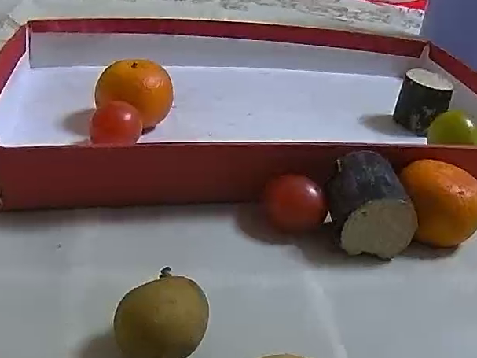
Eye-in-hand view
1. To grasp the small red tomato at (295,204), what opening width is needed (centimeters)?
about 2.5 cm
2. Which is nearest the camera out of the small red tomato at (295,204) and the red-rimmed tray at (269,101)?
the small red tomato
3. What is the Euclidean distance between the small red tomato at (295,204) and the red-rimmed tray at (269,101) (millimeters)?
about 149 mm
